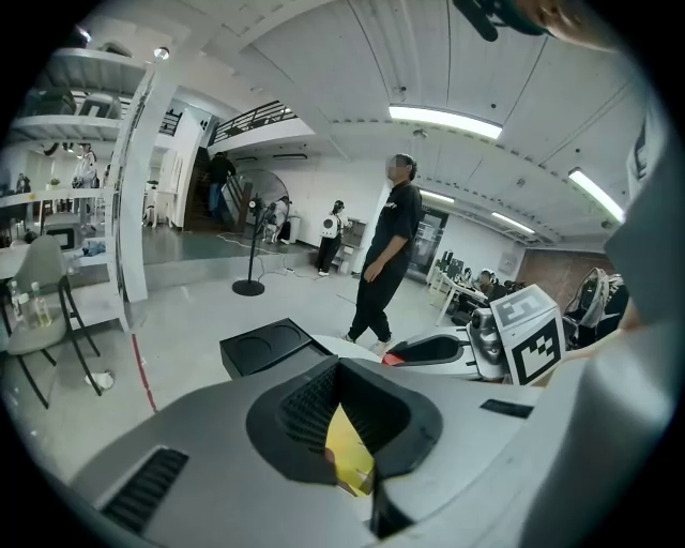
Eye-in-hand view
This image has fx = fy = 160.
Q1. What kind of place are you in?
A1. You are in a large indoor workspace with white walls, desks, shelves and a staircase at the back.

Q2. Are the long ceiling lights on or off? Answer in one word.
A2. On

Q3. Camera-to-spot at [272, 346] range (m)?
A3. around 0.35 m

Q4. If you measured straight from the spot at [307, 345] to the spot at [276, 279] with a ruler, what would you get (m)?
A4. around 2.30 m

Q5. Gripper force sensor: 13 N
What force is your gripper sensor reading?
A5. 13 N

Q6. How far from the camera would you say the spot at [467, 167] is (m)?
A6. around 2.26 m

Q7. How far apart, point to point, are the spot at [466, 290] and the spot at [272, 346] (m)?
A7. around 2.72 m

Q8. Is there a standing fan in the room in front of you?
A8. Yes, there is a black fan on a stand in the room.

